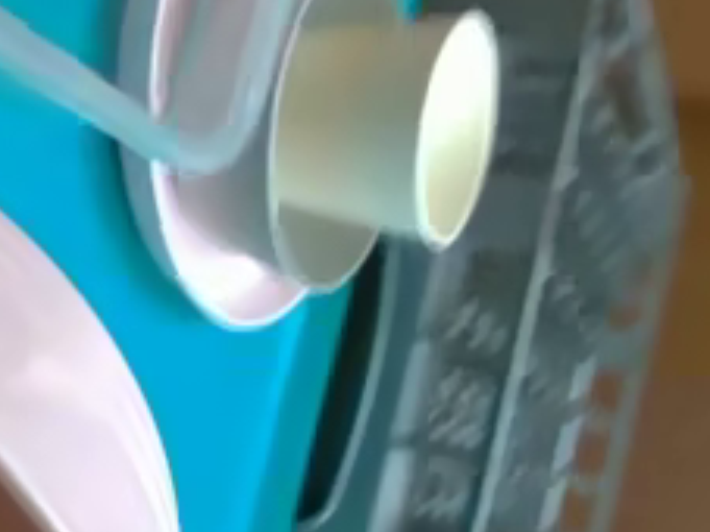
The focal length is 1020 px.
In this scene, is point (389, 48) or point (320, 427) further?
point (320, 427)

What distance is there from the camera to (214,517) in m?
0.435

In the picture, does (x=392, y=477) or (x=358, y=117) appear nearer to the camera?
(x=358, y=117)

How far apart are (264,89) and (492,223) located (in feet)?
1.044

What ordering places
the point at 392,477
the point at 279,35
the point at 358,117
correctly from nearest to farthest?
the point at 279,35 < the point at 358,117 < the point at 392,477

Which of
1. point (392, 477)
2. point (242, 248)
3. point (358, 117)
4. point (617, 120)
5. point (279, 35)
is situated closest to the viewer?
point (279, 35)

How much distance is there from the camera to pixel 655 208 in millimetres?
764

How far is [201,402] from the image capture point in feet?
1.343

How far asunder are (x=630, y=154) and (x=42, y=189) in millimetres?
462

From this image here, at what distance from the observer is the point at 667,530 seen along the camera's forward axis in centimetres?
105.5

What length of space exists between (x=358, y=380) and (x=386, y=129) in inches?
8.05

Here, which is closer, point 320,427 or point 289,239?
point 289,239

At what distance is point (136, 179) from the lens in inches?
12.76

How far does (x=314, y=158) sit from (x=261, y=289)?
82 millimetres

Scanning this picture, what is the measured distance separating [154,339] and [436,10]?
0.827 ft

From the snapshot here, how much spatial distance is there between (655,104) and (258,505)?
1.236 ft

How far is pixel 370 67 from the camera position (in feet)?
1.083

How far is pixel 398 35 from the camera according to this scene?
1.098ft

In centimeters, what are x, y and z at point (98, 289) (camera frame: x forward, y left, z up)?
(33.1, 8.6, -0.8)

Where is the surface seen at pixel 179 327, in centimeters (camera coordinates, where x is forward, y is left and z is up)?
(38.4, 6.7, -2.3)

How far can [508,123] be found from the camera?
1.673ft

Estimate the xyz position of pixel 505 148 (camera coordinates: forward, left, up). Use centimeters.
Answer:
(50.8, -6.9, 5.5)

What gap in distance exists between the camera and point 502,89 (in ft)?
1.688
